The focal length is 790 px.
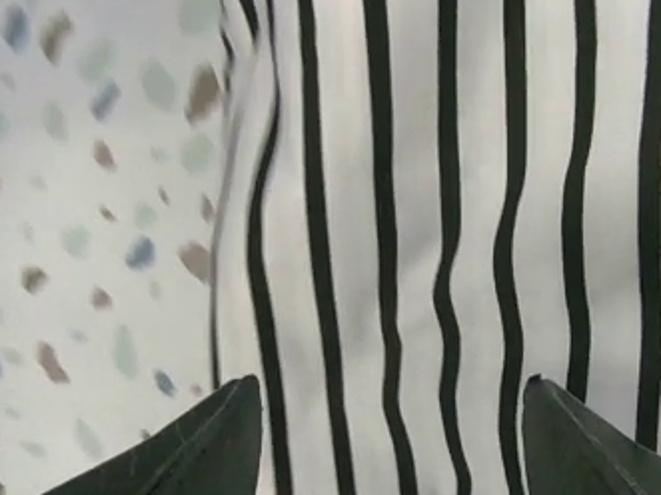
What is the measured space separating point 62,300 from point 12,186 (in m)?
0.051

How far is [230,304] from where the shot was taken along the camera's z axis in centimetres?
28.1

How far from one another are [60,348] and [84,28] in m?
0.126

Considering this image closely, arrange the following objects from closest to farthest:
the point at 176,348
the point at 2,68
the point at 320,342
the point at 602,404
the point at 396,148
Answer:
the point at 602,404 < the point at 396,148 < the point at 320,342 < the point at 176,348 < the point at 2,68

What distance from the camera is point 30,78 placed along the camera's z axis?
32.1 centimetres

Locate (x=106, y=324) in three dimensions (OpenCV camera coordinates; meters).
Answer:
(-0.087, 0.031, 0.315)

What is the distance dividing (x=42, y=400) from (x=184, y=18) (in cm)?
17.2

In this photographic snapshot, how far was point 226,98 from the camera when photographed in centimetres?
27.3

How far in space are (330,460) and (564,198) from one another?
119mm

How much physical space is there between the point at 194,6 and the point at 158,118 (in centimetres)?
4.1

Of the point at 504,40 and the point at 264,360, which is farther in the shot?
the point at 264,360

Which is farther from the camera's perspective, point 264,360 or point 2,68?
point 2,68

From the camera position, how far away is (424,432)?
0.805ft

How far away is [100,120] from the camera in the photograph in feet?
0.996

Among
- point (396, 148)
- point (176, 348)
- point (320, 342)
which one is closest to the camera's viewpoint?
point (396, 148)

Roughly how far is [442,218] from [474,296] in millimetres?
25

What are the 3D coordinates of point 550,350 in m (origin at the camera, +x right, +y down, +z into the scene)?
(0.064, 0.030, 0.221)

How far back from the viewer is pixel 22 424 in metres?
0.349

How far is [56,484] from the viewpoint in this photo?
1.122 feet

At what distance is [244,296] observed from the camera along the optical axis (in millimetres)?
277

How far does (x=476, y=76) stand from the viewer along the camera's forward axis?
0.739 ft

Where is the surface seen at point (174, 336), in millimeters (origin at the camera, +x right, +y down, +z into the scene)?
(-58, 34, 297)
